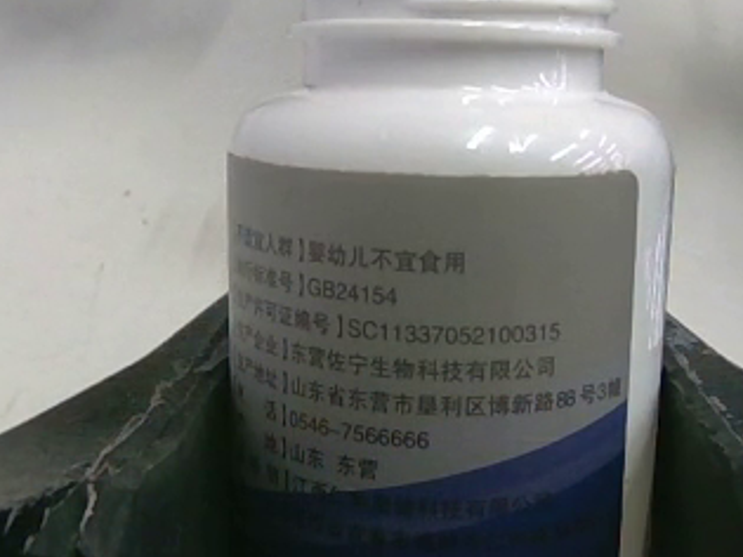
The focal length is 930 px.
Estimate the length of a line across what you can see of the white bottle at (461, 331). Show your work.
Actual size ≈ 4.6 cm
Endpoints: (232, 331), (661, 331)
Size in pixels = 661 − 232 = 429 px
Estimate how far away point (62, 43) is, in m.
0.415
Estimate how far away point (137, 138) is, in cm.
38.4
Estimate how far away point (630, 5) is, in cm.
49.4
